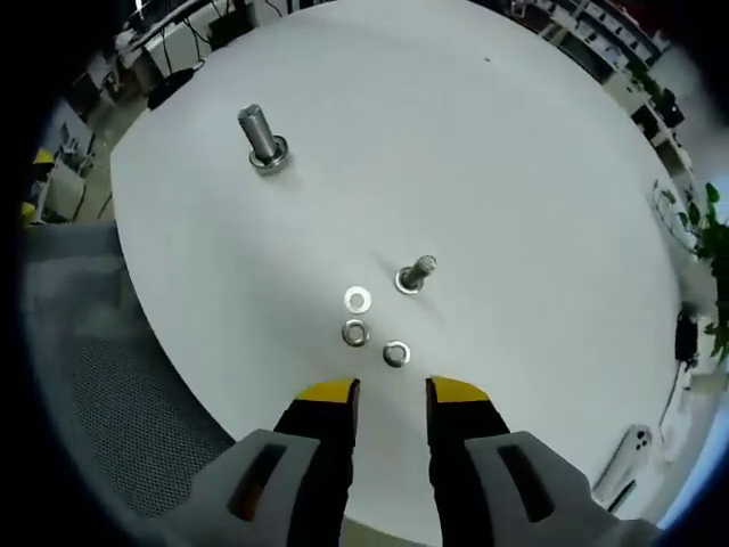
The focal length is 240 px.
What depth does the camera see the white table at (534, 194) at?

That's 20.6 cm.

What depth does the camera see the larger threaded stud at (262, 139) at?

That's 15.2 cm.

What depth does the camera see point (428, 333) at?

That's 17.2 cm.

